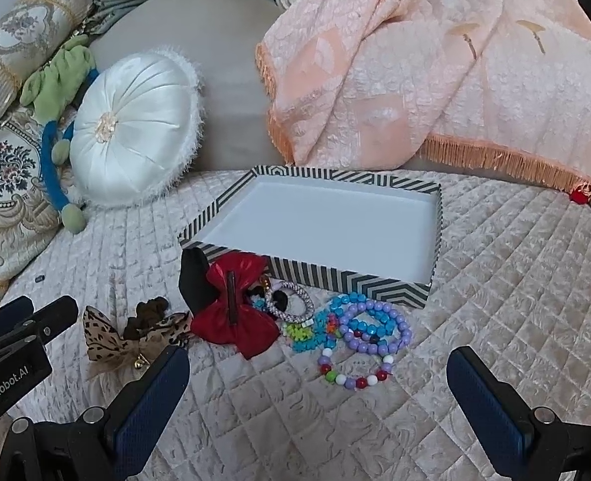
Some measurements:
Query: Please identify which of the surface at (123, 79) and the surface at (128, 412) is nearest the camera. Tell me briefly.
Result: Closer: the surface at (128, 412)
Query: Can you see whether the surface at (262, 230) or the surface at (523, 421) is farther from the camera? Tell me briefly.
Result: The more distant is the surface at (262, 230).
Query: does the surface at (489, 96) sit closer to the lens than the surface at (532, 334) does
Yes or no?
Result: No.
Query: Tell me how far into the scene the surface at (339, 94) sits, measured from the camera. Answer in centimetres. Tell me briefly.
Result: Depth: 53.5 cm.
